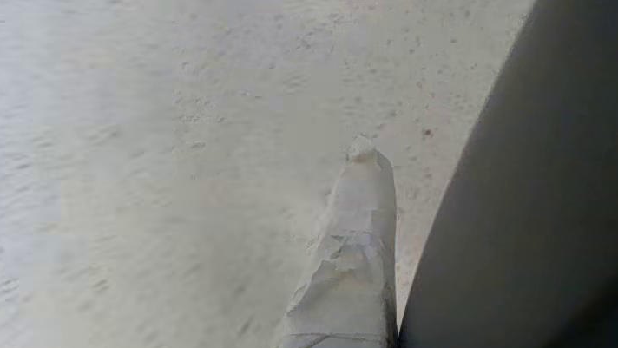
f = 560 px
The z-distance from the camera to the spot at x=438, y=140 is 240 millimeters.
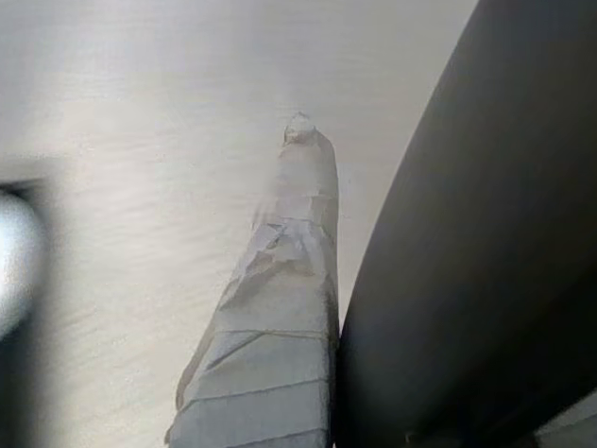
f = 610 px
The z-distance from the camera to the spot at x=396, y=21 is 447 millimeters.
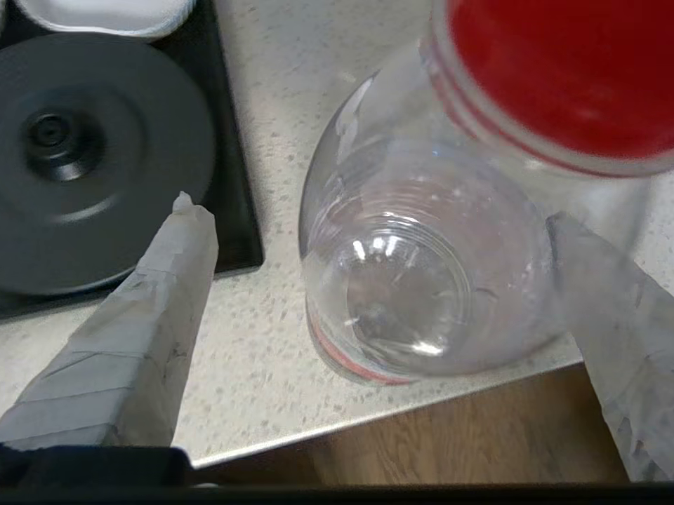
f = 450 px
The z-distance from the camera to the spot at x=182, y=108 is 226 millimeters.
